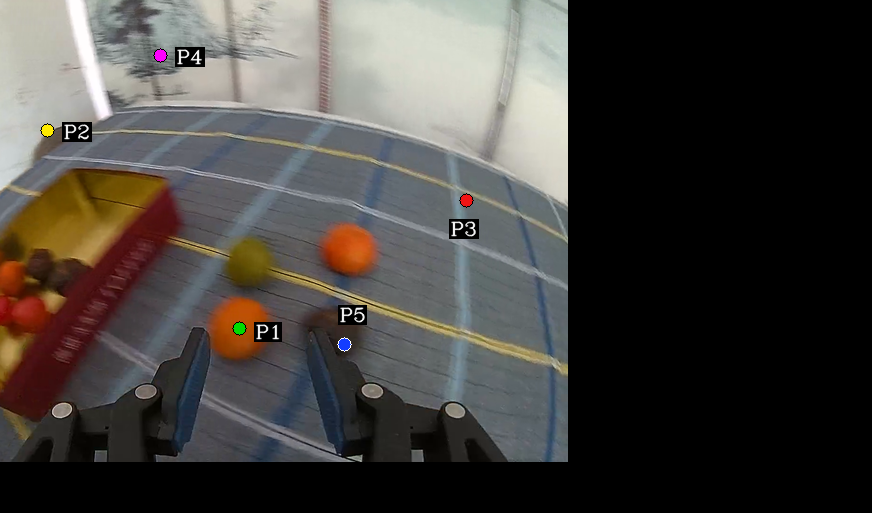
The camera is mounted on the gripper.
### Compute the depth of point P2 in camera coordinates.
1202 mm

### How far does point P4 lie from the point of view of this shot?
1111 mm

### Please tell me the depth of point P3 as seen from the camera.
306 mm

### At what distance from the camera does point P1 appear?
160 mm

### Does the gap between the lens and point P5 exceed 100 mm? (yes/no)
yes

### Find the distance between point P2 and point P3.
1909 mm

